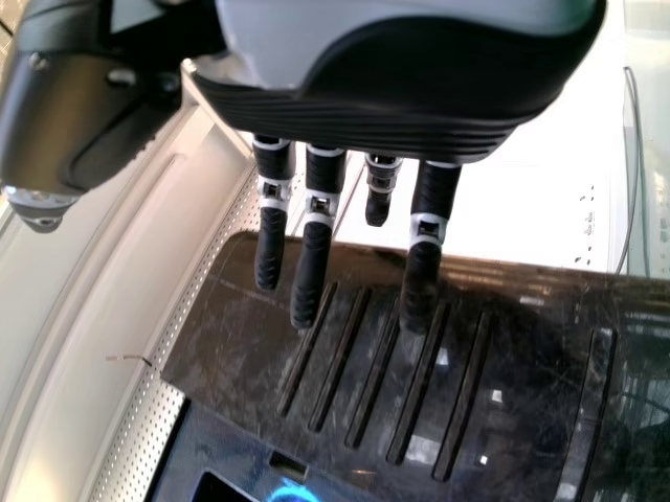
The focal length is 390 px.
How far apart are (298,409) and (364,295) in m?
0.055

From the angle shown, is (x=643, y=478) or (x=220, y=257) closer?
(x=643, y=478)

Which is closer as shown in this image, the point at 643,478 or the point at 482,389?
the point at 643,478

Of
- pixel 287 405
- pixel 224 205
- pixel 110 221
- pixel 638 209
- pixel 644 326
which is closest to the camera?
pixel 644 326

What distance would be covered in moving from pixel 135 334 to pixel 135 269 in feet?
0.280

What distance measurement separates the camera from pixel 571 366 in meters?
0.115

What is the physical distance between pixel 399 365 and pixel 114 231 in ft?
1.278

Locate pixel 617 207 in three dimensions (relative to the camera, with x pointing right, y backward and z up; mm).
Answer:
(234, -315, 33)

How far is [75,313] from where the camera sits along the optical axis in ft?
1.216

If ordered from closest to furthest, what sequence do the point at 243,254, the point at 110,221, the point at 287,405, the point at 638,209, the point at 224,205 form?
the point at 287,405
the point at 243,254
the point at 638,209
the point at 110,221
the point at 224,205

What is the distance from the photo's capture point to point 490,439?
11.5 centimetres

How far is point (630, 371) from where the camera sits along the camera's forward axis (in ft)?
0.342

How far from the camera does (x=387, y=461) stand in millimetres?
126

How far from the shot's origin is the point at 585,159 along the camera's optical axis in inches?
13.75

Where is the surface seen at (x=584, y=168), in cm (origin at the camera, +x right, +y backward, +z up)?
(21.8, -34.6, 7.4)

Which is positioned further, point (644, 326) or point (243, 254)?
point (243, 254)

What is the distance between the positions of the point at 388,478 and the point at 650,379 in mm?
94

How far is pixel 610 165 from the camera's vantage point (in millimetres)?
334

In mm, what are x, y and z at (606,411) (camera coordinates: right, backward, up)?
(77, -102, -53)

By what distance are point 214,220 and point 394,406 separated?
0.431 meters

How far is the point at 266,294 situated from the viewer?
185 mm

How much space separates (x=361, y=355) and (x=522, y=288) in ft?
0.223

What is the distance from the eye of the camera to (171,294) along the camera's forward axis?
46.8cm
